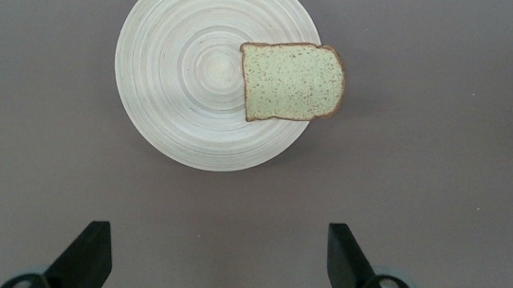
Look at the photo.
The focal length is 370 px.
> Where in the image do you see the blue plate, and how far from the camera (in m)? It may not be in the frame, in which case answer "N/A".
N/A
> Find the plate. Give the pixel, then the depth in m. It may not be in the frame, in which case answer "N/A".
[184, 68], 0.55 meters
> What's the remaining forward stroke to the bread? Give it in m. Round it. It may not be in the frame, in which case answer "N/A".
Approx. 0.35 meters.
